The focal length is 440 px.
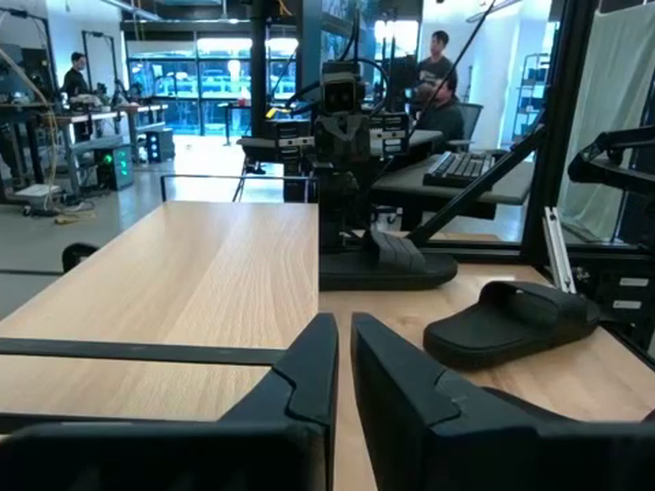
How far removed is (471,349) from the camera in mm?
482

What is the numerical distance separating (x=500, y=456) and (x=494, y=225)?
3.475 feet

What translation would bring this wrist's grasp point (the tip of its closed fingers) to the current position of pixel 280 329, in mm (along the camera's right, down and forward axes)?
(-37, 40, 204)

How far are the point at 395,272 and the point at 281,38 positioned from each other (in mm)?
908

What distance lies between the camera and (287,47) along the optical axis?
4.229ft

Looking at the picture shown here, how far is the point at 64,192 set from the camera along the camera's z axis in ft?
13.730

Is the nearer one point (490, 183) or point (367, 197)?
point (490, 183)

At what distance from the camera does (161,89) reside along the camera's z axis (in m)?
4.958

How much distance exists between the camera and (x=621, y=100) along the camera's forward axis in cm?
344.0

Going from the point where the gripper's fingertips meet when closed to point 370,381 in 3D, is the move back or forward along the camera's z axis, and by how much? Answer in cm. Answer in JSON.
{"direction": "back", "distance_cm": 2.4}

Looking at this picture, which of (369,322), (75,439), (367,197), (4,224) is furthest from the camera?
(4,224)

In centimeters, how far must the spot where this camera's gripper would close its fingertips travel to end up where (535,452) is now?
7.4

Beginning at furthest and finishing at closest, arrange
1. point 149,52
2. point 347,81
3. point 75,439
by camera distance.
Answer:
point 149,52 → point 347,81 → point 75,439

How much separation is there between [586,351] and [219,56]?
16.637ft

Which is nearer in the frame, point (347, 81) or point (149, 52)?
point (347, 81)

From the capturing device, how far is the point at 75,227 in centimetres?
357.9

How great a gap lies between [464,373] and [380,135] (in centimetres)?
32.5

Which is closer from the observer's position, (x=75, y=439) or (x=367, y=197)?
(x=75, y=439)

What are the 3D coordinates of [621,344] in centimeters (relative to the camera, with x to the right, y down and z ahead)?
(36.4, 12.3, 56.6)

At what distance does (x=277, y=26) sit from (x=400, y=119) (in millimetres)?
835

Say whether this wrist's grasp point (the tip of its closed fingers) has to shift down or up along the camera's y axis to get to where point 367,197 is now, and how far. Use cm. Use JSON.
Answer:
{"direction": "up", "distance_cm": 14.1}

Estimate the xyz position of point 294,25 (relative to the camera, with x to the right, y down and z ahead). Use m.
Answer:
(-0.098, -0.629, 1.258)

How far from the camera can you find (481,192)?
2.540ft

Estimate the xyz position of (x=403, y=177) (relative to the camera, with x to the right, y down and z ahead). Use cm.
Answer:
(19.1, -17.3, 114.8)

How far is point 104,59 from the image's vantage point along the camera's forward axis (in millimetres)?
4902

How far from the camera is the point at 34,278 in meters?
2.658

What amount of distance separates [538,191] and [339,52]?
0.751 metres
